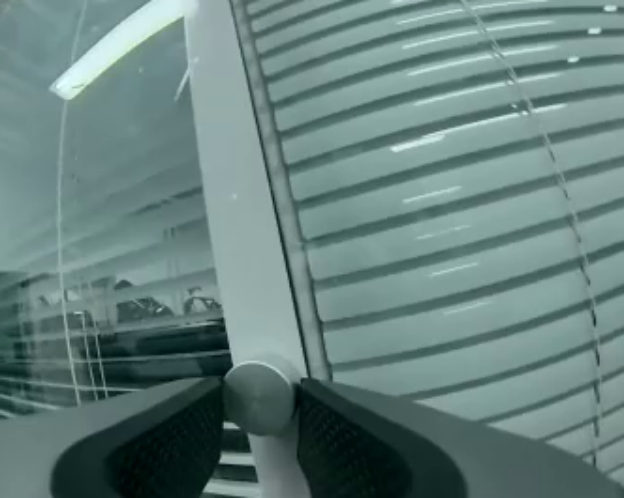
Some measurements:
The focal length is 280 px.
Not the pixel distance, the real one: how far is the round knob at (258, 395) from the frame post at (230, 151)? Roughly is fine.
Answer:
roughly 11 cm
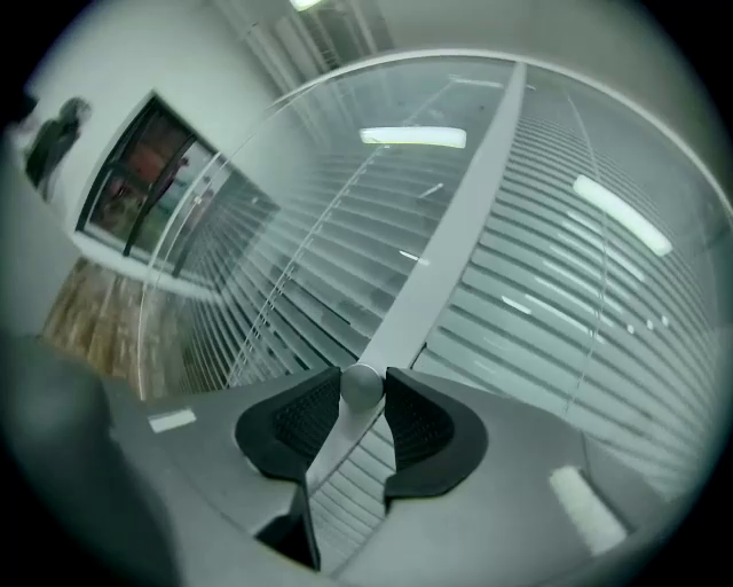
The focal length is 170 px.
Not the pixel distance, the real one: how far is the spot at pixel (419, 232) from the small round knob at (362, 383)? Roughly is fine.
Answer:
roughly 15 cm
